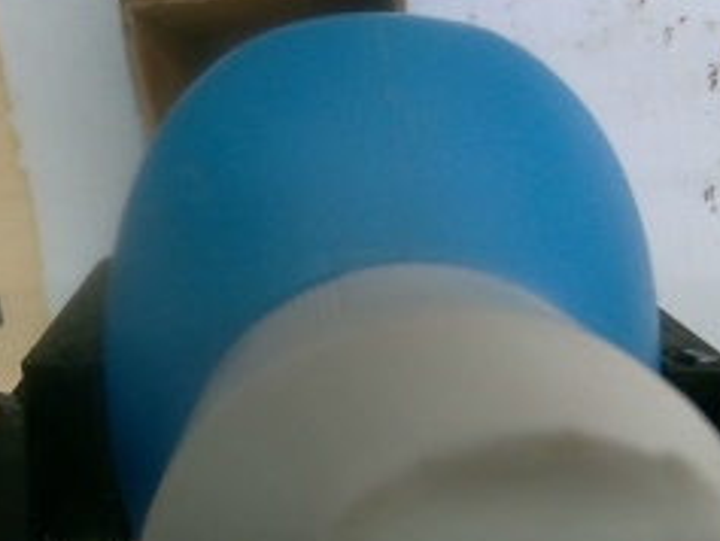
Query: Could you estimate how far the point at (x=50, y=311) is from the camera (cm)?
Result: about 42.1 centimeters
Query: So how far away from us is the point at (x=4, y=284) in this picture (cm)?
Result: about 42.6 centimeters
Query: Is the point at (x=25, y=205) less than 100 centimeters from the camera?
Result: yes
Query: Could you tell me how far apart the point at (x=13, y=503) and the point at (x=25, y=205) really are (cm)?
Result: about 39.7 centimeters
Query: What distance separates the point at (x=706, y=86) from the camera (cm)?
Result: about 40.6 centimeters
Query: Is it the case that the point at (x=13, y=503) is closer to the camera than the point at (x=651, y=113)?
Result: yes
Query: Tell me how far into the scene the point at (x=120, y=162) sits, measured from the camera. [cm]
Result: about 40.0 centimeters
